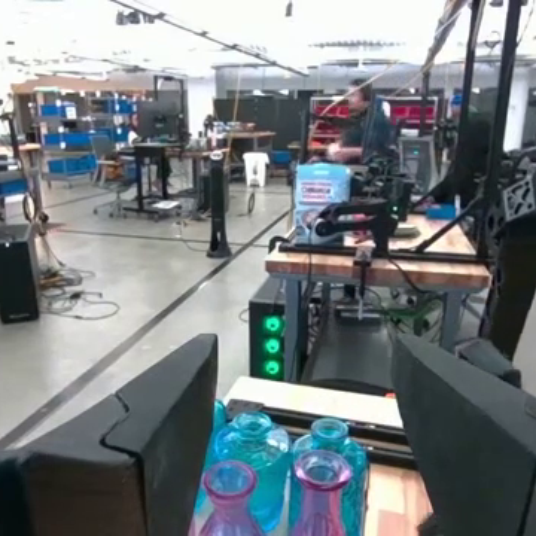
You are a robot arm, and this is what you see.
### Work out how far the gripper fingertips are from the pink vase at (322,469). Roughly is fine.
Something like 9 in.

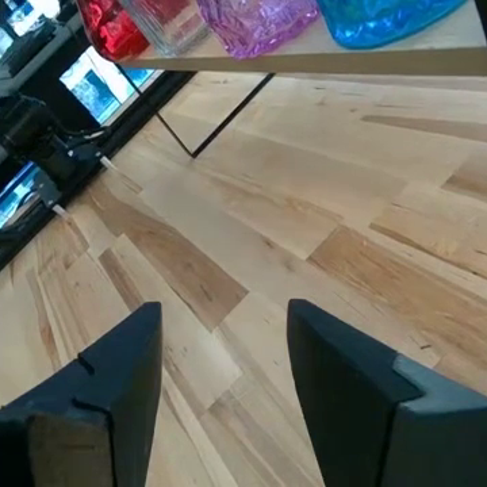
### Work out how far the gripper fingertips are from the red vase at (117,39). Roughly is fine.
Something like 14 in.

